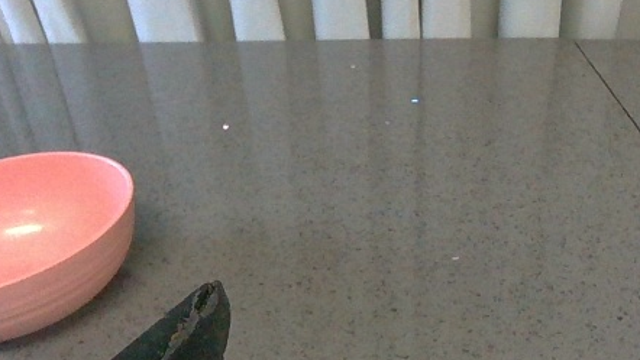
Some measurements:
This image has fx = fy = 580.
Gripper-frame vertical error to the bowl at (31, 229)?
14.5 cm down.
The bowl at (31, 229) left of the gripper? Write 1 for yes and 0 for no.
1
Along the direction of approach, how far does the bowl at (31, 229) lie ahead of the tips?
21.4 cm.
